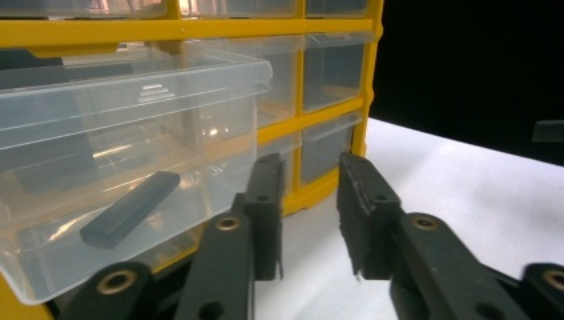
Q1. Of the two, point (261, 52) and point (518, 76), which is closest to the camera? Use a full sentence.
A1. Between point (261, 52) and point (518, 76), the one closer to the camera is point (261, 52).

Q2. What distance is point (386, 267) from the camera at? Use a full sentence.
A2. The scene depth at point (386, 267) is 3.1 inches.

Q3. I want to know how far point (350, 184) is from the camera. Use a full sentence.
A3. In camera coordinates, point (350, 184) has a depth of 3.5 inches.

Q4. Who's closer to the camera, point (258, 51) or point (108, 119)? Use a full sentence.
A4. For point (258, 51) versus point (108, 119), closer to the camera is point (108, 119).

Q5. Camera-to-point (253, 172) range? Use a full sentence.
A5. The distance from the camera to point (253, 172) comes out to 3.7 inches.

